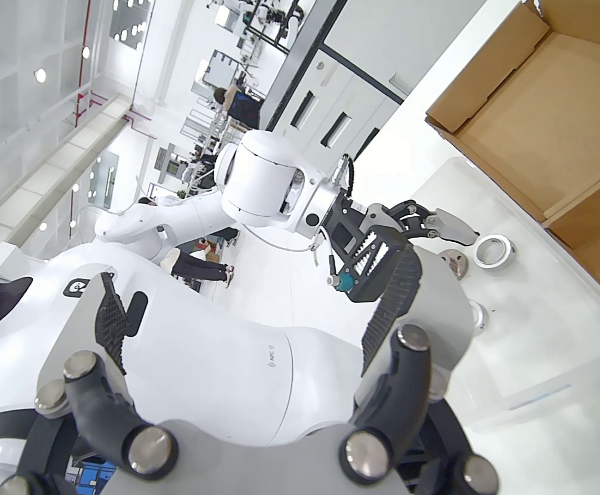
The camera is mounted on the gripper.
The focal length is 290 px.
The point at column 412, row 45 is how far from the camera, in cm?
About 86.1 cm
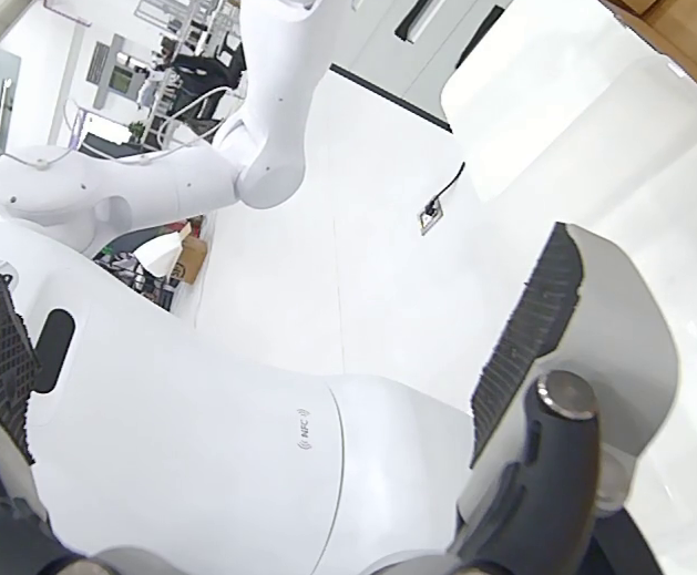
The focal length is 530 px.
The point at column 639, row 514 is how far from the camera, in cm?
About 40.6 cm
